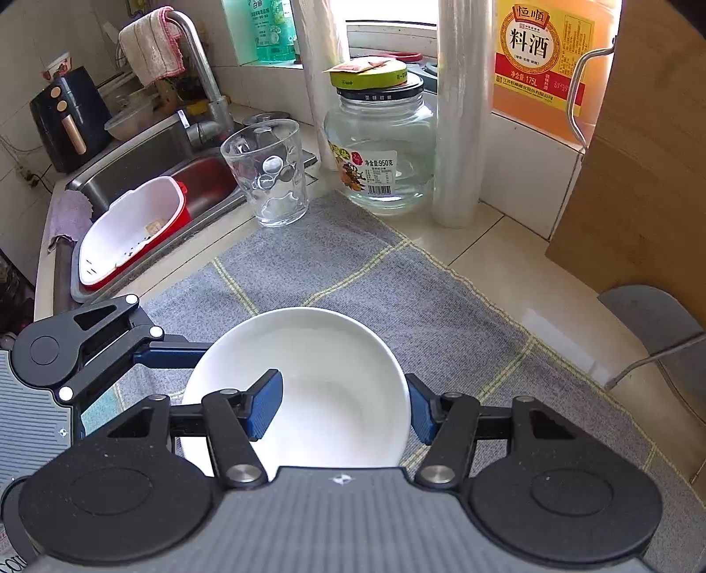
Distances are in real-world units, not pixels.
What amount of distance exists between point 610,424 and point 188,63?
2.332 ft

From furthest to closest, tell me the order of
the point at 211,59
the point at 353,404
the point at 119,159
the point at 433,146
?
the point at 119,159 → the point at 211,59 → the point at 433,146 → the point at 353,404

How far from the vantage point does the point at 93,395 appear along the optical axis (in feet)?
0.391

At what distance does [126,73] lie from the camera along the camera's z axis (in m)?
0.829

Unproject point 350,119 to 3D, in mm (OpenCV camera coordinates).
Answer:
(8, -167, 268)

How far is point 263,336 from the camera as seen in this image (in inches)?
6.35

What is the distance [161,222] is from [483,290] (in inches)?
18.75

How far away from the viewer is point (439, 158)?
0.268 metres

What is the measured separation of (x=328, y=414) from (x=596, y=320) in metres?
0.245

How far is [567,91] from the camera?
179 mm

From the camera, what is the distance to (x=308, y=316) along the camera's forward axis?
0.518 ft

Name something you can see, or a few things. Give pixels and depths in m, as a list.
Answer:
- grey mat (397, 282): 0.276 m
- white bowl (318, 388): 0.158 m

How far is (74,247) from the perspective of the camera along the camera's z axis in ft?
1.394

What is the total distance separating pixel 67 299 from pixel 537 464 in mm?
514

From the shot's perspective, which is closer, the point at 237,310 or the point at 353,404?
the point at 353,404

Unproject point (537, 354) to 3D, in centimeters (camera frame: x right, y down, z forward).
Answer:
(15.0, 4.0, 21.7)

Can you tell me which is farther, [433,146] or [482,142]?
[433,146]

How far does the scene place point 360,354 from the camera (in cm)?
14.8
